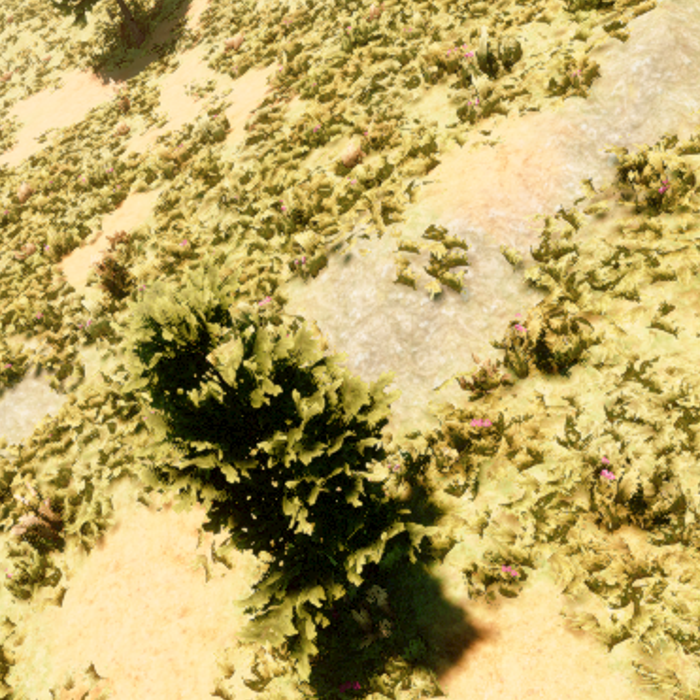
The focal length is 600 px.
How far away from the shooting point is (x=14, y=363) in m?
8.91

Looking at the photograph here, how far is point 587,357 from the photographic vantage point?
238 inches

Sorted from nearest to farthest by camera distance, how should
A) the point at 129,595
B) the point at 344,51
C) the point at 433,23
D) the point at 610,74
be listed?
the point at 129,595 < the point at 610,74 < the point at 433,23 < the point at 344,51

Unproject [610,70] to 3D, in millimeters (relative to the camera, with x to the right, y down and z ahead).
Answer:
(2743, -3006, 7177)

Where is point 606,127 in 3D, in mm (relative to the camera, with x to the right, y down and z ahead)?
(2659, -2352, 7029)

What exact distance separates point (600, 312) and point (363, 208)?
120 inches

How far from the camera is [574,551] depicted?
201 inches

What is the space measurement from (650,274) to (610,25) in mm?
3234

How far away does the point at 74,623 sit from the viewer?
6441 mm

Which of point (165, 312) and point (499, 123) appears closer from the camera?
point (165, 312)

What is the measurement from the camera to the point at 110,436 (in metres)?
7.85

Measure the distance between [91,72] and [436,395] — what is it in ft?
52.0

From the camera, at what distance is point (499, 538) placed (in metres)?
5.35

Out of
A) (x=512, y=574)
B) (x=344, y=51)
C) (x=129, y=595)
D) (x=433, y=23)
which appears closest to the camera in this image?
(x=512, y=574)

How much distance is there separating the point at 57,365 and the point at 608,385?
744 centimetres

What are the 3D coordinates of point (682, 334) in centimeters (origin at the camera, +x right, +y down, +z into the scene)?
(285, -11, 581)

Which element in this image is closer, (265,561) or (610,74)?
(265,561)

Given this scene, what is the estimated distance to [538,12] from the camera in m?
8.39

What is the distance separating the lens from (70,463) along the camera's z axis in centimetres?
780

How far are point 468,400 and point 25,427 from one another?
252 inches

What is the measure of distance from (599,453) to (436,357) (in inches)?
71.7

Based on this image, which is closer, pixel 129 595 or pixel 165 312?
pixel 165 312

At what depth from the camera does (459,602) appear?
5.22m
